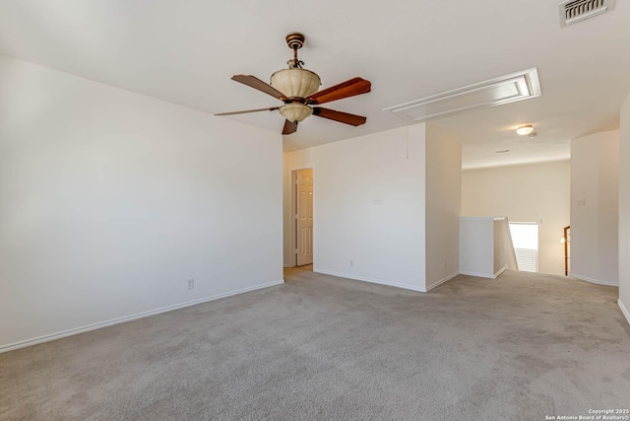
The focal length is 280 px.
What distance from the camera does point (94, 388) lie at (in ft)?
6.47

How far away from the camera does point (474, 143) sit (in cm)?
556

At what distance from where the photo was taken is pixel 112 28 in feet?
7.00

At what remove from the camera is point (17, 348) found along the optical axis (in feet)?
8.34

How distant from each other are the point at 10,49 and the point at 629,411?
207 inches

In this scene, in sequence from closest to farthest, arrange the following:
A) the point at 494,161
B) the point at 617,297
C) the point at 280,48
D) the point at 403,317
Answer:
the point at 280,48
the point at 403,317
the point at 617,297
the point at 494,161

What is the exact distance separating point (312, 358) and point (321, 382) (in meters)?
0.34

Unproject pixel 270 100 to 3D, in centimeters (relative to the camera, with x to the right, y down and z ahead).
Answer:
(-53, -130, 335)

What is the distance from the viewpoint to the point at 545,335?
2758mm

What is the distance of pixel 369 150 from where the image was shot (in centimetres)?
498

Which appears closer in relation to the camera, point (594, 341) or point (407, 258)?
point (594, 341)

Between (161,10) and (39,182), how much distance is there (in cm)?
204

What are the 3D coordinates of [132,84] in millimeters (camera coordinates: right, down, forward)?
(-1950, -1346, 3033)

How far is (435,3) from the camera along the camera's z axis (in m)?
1.87

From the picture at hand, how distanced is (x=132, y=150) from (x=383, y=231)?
12.3 feet

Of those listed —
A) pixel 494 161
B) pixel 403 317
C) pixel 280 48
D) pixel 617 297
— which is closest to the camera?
pixel 280 48

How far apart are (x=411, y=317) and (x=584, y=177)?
4471 mm

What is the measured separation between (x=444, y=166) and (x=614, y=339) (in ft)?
10.0

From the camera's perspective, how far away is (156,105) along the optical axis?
134 inches

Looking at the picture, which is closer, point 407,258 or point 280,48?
point 280,48

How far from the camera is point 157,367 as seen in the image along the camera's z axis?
224 cm

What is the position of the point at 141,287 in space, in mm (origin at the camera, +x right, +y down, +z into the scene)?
(-2023, 894, 3307)

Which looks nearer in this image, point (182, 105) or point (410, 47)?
point (410, 47)
